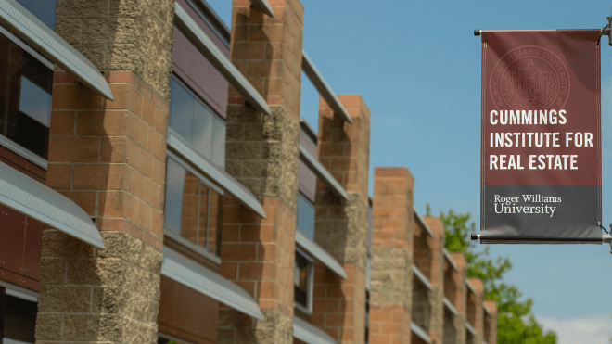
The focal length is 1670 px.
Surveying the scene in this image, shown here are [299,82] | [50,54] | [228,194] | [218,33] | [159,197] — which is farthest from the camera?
[218,33]

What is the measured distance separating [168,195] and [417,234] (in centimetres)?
2666

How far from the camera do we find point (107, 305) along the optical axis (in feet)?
53.8

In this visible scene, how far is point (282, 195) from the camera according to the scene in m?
27.2

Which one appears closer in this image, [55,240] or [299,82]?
[55,240]

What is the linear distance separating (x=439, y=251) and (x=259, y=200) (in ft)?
103

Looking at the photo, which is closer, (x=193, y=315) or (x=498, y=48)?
(x=498, y=48)

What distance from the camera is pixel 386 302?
146 feet

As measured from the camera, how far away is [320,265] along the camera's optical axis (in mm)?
36811

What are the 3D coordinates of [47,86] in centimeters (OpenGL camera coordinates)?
(-358, 118, -2315)

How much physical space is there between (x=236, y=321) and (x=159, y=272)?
7.16 m

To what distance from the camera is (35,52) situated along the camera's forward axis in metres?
22.6

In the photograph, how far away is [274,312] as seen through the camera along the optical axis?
85.5 ft

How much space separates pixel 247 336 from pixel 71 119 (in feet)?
29.5

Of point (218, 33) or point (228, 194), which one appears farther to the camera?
point (218, 33)

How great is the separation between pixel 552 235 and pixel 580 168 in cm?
94

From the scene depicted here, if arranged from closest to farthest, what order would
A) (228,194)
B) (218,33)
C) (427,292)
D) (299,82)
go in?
(228,194), (299,82), (218,33), (427,292)

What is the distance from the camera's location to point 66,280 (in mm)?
16557

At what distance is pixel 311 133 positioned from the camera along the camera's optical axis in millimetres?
54232

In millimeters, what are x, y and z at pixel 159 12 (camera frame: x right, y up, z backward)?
(-1655, 1807, -18924)

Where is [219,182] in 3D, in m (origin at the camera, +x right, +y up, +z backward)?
(-1.21, -0.14, -23.39)

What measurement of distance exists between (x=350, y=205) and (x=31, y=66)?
15661 millimetres

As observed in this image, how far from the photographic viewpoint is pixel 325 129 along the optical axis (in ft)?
125
